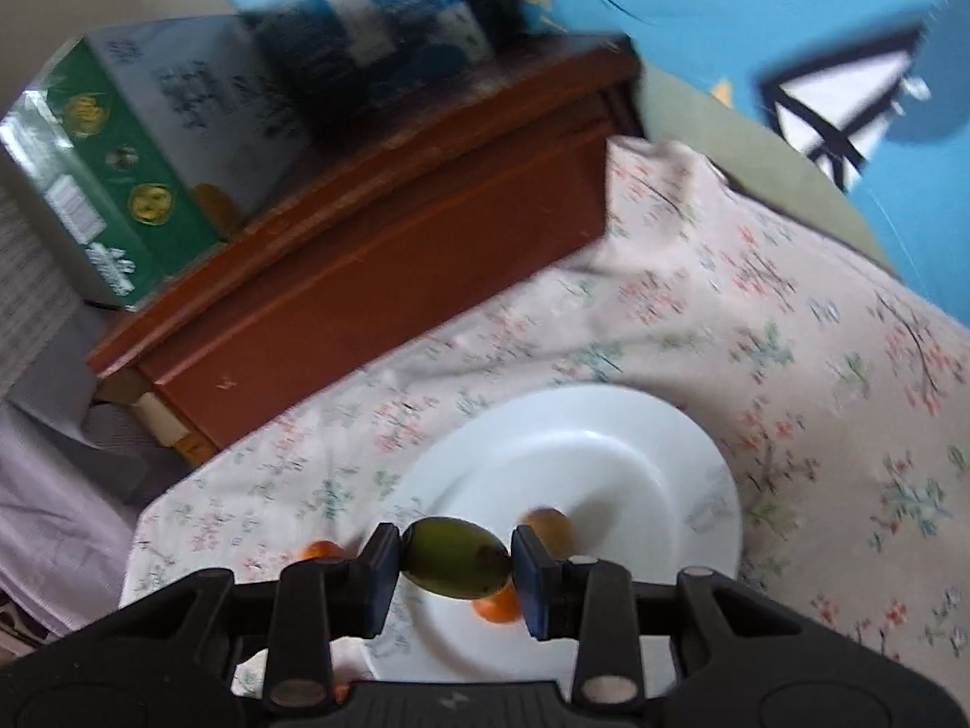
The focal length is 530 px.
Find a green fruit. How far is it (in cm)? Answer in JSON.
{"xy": [453, 558], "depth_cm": 13.7}
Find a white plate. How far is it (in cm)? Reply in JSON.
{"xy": [643, 484], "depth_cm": 25.5}
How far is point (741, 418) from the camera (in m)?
0.255
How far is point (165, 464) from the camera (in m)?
0.625
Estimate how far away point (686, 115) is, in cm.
26.8
